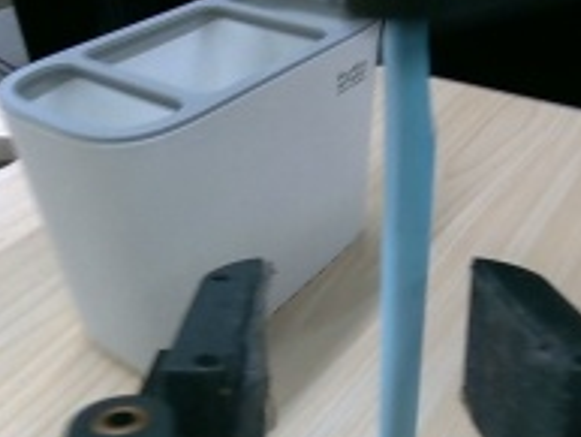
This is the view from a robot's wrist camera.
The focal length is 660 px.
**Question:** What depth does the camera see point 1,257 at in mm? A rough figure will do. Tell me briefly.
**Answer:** It's 335mm away.

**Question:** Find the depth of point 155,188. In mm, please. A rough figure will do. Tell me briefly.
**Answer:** Around 205mm.

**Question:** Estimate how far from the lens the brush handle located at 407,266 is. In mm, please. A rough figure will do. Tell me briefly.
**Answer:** Approximately 100mm.

